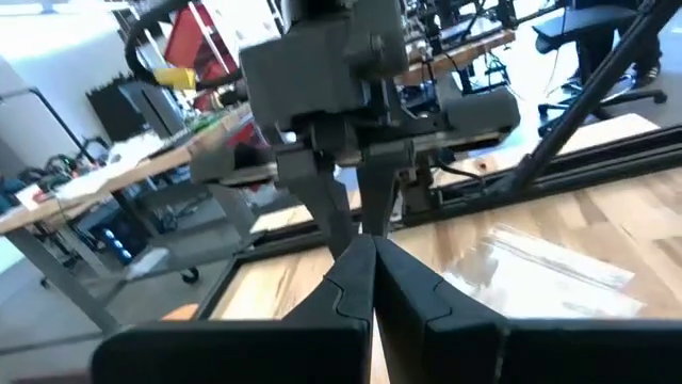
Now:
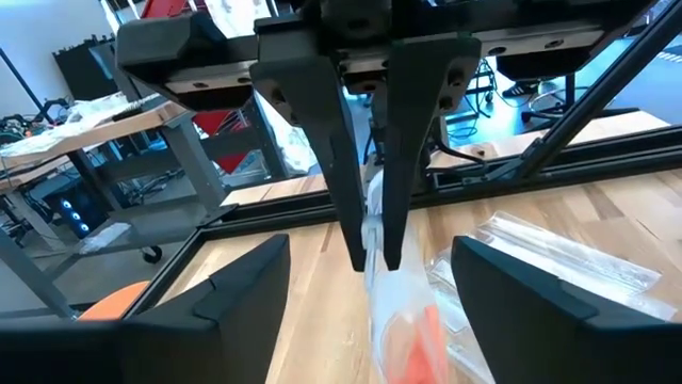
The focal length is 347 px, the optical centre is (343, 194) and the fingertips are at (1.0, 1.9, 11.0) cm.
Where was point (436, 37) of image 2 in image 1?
[391, 148]
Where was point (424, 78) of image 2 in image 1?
[382, 177]
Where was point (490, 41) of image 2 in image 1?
[435, 140]
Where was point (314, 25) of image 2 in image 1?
[311, 148]
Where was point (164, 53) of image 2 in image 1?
[221, 174]
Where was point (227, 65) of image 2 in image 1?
[258, 168]
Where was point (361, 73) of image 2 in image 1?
[347, 164]
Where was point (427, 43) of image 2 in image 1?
[384, 155]
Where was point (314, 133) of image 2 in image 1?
[317, 213]
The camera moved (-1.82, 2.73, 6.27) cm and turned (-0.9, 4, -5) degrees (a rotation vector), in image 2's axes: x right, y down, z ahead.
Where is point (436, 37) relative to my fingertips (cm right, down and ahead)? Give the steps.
Match in image 1: (391, 148)
Lens distortion: small
Corrected for the turn = (391, 148) rotated by (0.9, -4, 5) degrees = (371, 146)
Disparity in y = 146 − 37 = 109 px
Pixels from centre = 146 − 194 = -48 px
Depth = (focal length × move down − pixels from centre × move ahead) / disparity = (347 × 2.73 − (-48) × 6.27) / 109 = (947.31 − (-300.96)) / 109 = 1248.27 / 109 = 11.5 cm
Right of the camera = (x − centre x) × depth / focal length = (436 − 343) × 11.5 / 347 = 3.1 cm
Down from the camera = (y − centre y) × depth / focal length = (37 − 194) × 11.5 / 347 = -5.2 cm
From the fingertips = (right, down, depth) − fingertips = (3.1, -5.2, 11.5) − (1.0, 1.9, 11.0) = (2.1, -7.1, 0.5) cm
Between the fingers? no
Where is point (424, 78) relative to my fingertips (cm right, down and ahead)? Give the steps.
Match in image 1: (382, 177)
Lens distortion: small
Corrected for the turn = (382, 177) rotated by (0.9, -4, 5) degrees = (359, 174)
Disparity in y = 174 − 78 = 96 px
Pixels from centre = 174 − 194 = -20 px
Depth = (focal length × move down − pixels from centre × move ahead) / disparity = (347 × 2.73 − (-20) × 6.27) / 96 = (947.31 − (-125.4)) / 96 = 1072.71 / 96 = 11.2 cm
Right of the camera = (x − centre x) × depth / focal length = (424 − 343) × 11.2 / 347 = 2.6 cm
Down from the camera = (y − centre y) × depth / focal length = (78 − 194) × 11.2 / 347 = -3.7 cm
From the fingertips = (right, down, depth) − fingertips = (2.6, -3.7, 11.2) − (1.0, 1.9, 11.0) = (1.6, -5.6, 0.2) cm
Between the fingers? no
